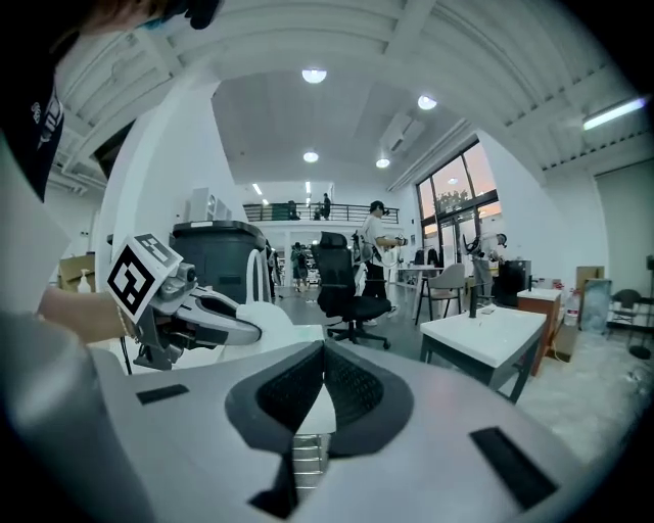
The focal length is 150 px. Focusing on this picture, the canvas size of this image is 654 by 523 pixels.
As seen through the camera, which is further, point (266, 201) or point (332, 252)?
point (266, 201)

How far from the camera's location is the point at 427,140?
3.847 m

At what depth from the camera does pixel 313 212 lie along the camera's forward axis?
248.45 inches

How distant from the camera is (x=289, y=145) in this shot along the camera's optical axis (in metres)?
4.594

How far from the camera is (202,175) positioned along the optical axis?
1.749m

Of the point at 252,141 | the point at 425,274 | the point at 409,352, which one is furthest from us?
the point at 252,141

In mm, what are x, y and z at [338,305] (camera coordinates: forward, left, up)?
(1206, -100, -319)

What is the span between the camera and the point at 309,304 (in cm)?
327.8

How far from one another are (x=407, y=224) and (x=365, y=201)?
83.52 inches

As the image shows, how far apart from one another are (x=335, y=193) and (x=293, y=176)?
6.244ft

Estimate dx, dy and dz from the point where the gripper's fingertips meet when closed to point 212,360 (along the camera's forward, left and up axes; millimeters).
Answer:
(300, 382, -269)

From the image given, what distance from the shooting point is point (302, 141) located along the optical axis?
4506 mm

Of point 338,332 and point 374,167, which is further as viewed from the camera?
point 374,167

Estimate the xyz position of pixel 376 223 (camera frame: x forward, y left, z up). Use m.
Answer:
(1.857, -0.634, 0.539)

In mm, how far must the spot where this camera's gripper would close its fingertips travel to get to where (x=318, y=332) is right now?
543

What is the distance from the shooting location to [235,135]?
12.262ft

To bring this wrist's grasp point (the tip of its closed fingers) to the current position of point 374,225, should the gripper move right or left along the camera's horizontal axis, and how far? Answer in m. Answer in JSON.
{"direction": "right", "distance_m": 0.611}

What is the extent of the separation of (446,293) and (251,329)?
210.0 cm

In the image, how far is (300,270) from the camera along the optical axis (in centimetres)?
521.7

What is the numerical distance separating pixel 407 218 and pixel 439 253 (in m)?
2.212

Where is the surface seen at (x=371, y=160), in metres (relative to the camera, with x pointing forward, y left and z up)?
(5.528, -1.868, 4.345)

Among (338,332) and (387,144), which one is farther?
(387,144)

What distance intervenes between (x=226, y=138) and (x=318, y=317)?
617.9 cm

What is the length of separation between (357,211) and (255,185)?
4492 millimetres

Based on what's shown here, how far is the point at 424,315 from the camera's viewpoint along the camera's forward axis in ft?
6.926

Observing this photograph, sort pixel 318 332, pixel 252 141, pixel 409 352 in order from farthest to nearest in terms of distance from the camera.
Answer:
pixel 252 141
pixel 409 352
pixel 318 332

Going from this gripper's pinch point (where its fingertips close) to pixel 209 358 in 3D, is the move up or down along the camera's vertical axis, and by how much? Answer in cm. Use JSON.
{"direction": "down", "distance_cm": 26.8}
